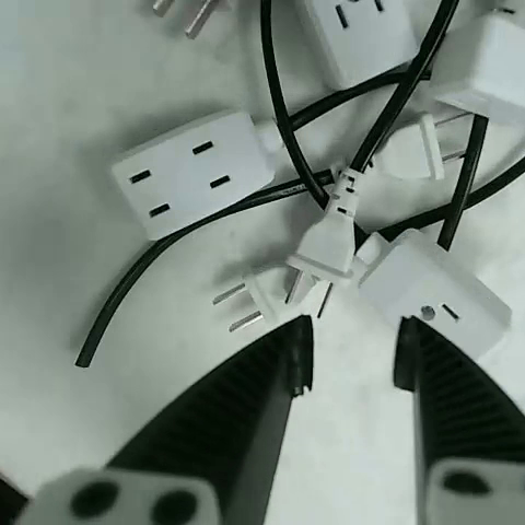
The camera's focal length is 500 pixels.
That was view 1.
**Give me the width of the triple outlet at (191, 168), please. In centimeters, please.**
3.0

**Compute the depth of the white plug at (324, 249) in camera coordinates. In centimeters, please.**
17.4

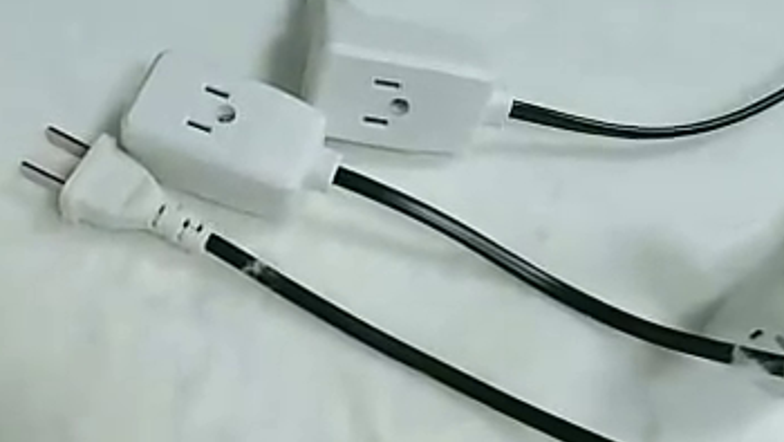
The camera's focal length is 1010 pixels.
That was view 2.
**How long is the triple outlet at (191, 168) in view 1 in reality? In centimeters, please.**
4.8

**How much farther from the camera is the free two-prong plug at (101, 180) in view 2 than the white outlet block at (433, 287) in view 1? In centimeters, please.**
9.6

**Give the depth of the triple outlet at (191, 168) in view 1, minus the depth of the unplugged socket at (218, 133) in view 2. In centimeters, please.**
-9.8

